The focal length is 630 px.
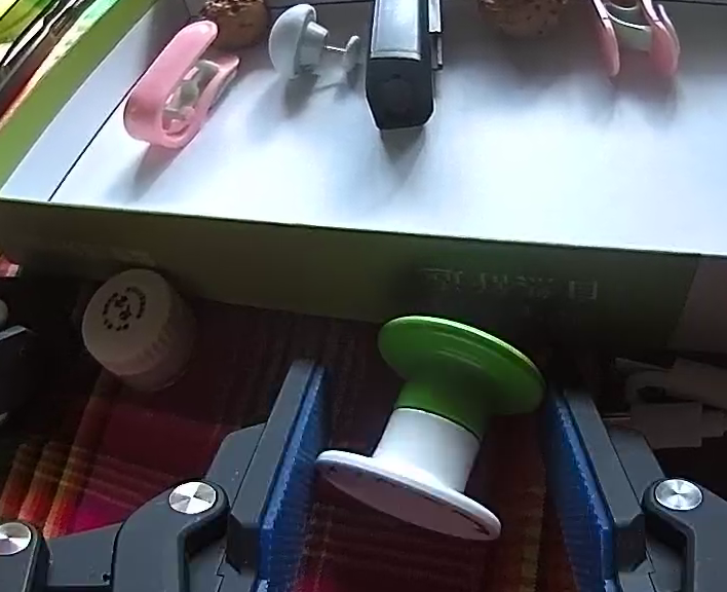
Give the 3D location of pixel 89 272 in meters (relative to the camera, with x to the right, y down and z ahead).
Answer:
(-0.081, -0.005, 0.174)

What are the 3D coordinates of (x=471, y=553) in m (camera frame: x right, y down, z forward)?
(0.020, 0.051, 0.116)

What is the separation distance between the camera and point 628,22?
173mm

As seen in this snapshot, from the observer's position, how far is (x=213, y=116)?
212mm

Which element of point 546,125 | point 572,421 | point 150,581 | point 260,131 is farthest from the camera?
point 260,131

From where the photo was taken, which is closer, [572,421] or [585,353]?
[572,421]

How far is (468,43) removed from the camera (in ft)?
0.656

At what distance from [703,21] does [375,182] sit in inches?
5.09

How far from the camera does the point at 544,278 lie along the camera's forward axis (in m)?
0.113

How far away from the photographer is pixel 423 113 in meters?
0.178

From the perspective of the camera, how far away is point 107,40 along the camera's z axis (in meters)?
0.218

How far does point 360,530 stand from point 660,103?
0.142 meters

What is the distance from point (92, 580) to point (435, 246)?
0.080 metres

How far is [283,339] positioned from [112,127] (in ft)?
0.417

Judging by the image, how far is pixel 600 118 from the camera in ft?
0.550

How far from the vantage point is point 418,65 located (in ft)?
0.540

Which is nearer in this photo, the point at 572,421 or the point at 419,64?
the point at 572,421

